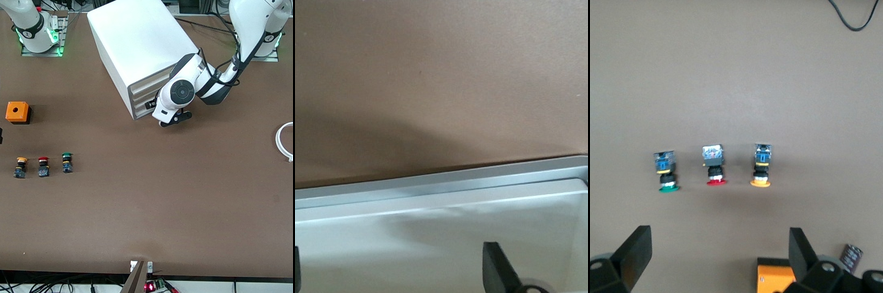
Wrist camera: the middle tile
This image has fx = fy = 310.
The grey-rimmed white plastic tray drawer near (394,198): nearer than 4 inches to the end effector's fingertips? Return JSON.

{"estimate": true}

